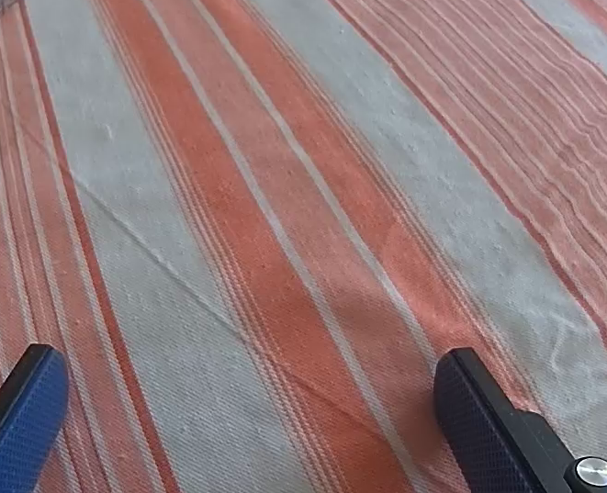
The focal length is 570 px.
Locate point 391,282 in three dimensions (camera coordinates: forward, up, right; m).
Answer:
(0.137, -0.009, 0.022)

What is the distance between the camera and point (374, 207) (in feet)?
0.49

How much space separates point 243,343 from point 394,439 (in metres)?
0.04

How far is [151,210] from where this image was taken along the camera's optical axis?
0.473 feet

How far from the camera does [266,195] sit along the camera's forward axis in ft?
0.49

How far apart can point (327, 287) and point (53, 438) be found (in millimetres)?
71

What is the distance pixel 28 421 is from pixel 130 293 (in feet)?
0.15

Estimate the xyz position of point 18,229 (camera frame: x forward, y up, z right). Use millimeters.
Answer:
(137, 4, -75)

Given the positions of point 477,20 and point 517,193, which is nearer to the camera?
point 517,193

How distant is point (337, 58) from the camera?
183 millimetres

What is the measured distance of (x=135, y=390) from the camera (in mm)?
118

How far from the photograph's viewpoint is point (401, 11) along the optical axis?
0.659 ft

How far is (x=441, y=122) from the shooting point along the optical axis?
0.17 meters

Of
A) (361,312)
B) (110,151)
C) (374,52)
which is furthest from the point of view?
(374,52)

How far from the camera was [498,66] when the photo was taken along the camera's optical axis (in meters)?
0.19

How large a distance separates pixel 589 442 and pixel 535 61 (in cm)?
13.7

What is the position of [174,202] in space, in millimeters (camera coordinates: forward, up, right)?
(146, 11, -34)

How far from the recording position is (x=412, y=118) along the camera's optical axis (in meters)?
0.17

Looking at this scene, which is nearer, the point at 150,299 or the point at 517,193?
the point at 150,299

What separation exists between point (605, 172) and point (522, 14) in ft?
0.28

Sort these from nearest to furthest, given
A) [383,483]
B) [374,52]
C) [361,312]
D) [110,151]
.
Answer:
[383,483], [361,312], [110,151], [374,52]

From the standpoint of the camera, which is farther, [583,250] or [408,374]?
[583,250]

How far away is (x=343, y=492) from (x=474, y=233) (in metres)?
0.07
